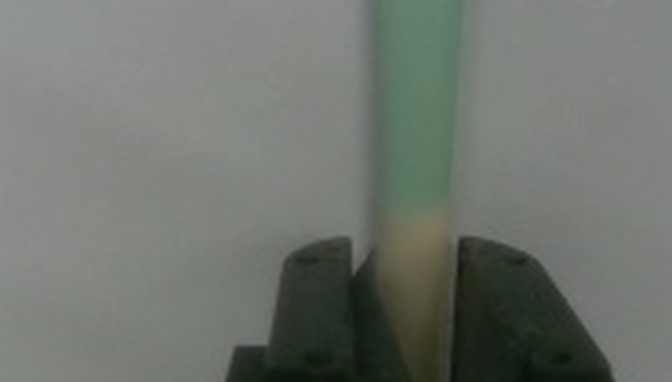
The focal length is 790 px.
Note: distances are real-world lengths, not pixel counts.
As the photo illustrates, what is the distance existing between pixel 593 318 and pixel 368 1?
59 mm

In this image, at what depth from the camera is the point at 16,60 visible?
120mm

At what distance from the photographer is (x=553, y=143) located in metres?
0.12

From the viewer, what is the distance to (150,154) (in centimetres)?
12.1

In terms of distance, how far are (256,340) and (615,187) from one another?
0.06m

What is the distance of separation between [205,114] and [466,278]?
0.05m

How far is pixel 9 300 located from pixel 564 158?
8.9 cm

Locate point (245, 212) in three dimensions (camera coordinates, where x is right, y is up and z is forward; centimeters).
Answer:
(-1.4, -0.3, 12.2)

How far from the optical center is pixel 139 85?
0.394 feet

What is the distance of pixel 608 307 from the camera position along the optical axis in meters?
0.12

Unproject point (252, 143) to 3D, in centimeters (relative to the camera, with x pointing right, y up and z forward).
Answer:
(-1.3, 0.7, 12.1)

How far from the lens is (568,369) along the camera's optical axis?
0.07 m

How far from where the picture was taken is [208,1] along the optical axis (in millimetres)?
119

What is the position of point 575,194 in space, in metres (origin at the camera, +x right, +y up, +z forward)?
(0.036, -0.001, 0.120)

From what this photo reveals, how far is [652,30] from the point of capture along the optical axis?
0.12 metres

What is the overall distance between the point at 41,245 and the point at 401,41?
63mm

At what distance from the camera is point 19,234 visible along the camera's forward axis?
4.83 inches
